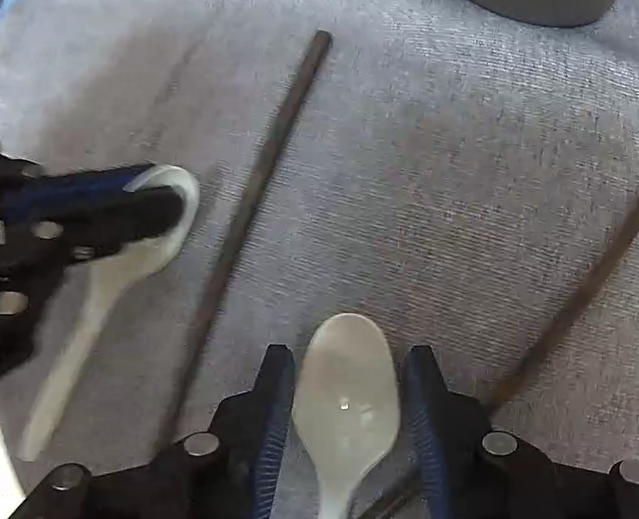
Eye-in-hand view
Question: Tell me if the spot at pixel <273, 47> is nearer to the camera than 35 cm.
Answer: yes

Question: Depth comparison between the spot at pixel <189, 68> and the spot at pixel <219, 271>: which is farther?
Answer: the spot at pixel <189, 68>

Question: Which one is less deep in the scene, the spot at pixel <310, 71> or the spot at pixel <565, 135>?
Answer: the spot at pixel <565, 135>

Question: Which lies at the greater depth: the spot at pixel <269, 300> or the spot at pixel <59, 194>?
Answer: the spot at pixel <269, 300>

